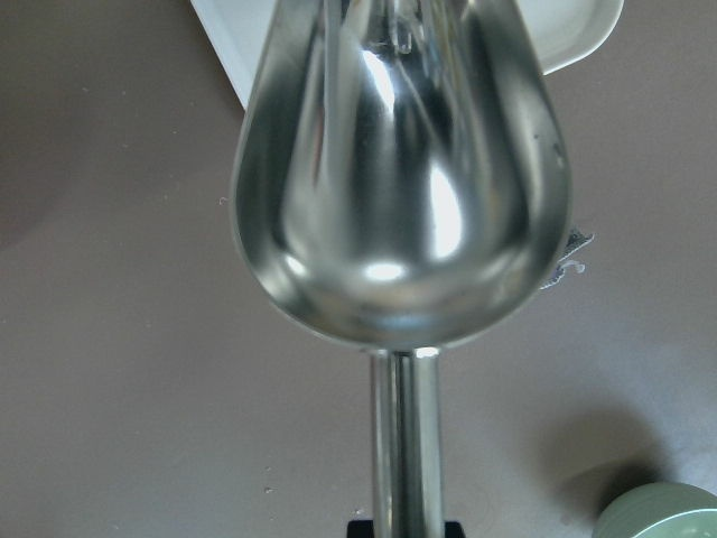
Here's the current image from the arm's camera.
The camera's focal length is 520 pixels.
what's the gap in depth from pixel 325,165 to pixel 217,281
1) 816 mm
2) 346 mm
3) 531 mm
4) 225 mm
=> 4) 225 mm
Checking: how far is pixel 264,230 from my camera right now?
1) 84 mm
2) 126 mm
=> 2) 126 mm
At what distance from the camera does pixel 35,504 appear?
1) 400 mm
2) 271 mm
=> 1) 400 mm
How far off is pixel 421,473 from whoever took this picture?
1) 67 mm
2) 107 mm
=> 2) 107 mm
Looking at this photo, what's the depth of pixel 421,305?
1) 71 mm
2) 189 mm
3) 115 mm
=> 3) 115 mm
